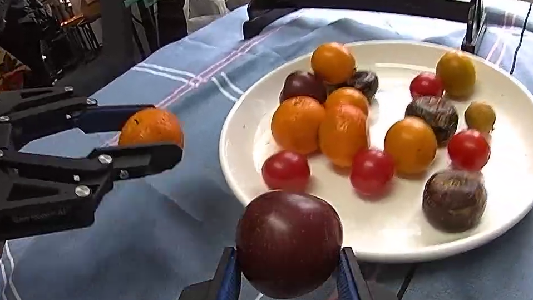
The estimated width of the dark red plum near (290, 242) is 3.6 centimetres.
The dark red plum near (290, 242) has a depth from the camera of 10.8 centimetres.
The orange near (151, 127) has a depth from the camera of 19.2 centimetres.
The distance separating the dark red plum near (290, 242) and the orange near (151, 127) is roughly 12.7 centimetres.
